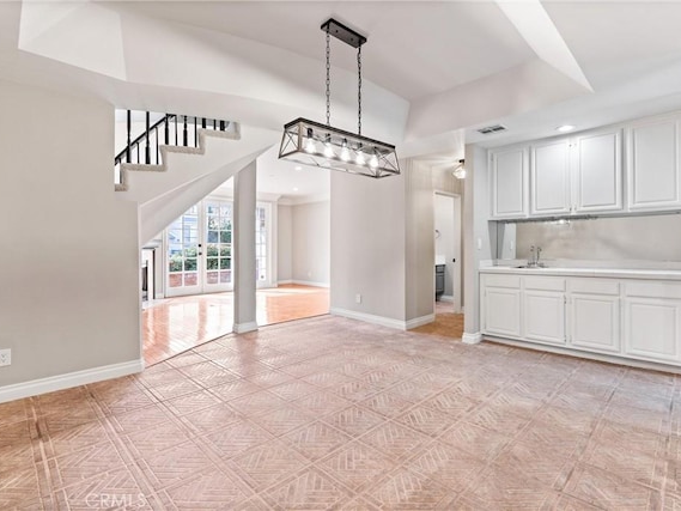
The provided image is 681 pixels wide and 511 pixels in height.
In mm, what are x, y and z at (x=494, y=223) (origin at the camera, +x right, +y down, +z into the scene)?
(2070, -433, 4800)

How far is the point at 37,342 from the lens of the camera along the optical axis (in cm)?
296

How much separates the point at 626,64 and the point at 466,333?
10.1 feet

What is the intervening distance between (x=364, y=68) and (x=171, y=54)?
171 centimetres

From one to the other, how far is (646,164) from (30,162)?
5.53 meters

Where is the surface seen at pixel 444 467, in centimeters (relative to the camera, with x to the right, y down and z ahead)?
(57, 115, 196)

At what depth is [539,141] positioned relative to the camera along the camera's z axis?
423 centimetres

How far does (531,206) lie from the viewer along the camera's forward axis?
14.1 feet

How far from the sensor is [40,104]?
293 centimetres

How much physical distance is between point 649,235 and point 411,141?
9.13ft

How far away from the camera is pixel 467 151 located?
4.51 meters

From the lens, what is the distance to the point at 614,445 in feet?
7.06

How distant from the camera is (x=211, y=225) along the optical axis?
8989mm

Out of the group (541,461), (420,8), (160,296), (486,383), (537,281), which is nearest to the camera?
(541,461)

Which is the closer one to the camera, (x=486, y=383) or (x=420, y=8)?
(x=420, y=8)

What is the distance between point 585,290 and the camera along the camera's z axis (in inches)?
146

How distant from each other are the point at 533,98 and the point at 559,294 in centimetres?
206

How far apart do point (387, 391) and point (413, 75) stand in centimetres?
303

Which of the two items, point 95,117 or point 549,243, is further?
point 549,243

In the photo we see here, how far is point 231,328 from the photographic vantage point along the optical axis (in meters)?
5.22

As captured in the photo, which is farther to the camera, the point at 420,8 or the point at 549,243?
the point at 549,243

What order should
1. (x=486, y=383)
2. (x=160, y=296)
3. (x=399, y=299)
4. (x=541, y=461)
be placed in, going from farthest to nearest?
(x=160, y=296), (x=399, y=299), (x=486, y=383), (x=541, y=461)

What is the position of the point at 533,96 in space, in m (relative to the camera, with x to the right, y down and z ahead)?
(1.74, -1.43, 3.23)
